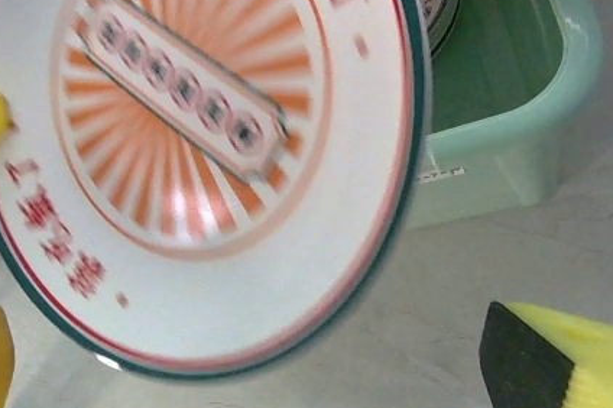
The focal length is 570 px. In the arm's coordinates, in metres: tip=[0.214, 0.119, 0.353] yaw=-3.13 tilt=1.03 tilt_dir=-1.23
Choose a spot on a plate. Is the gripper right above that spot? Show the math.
Plate: at (197, 31)
Going straight down, the gripper lands at: (501, 394)
Error right in the image ≈ -0.035 m
Error up in the image ≈ 0.096 m
Image right, in the arm's axes = (cos(yaw), sin(yaw)) = (cos(-3.13), sin(-3.13)) = (-1.000, -0.012)
Image up, in the arm's axes = (-sin(yaw), cos(yaw)) = (0.012, -1.000)
Move = error right × image right + error up × image up = -0.035 × (-1.000, -0.012) + 0.096 × (0.012, -1.000) = (0.036, -0.096) m
New position = tip + move = (0.214, 0.119) + (0.036, -0.096) = (0.250, 0.023) m
Length of the move = √(0.036² + (-0.096)²) = 0.103 m
Lined up (within 0.02 m)? 0.103 ≥ 0.02, so no
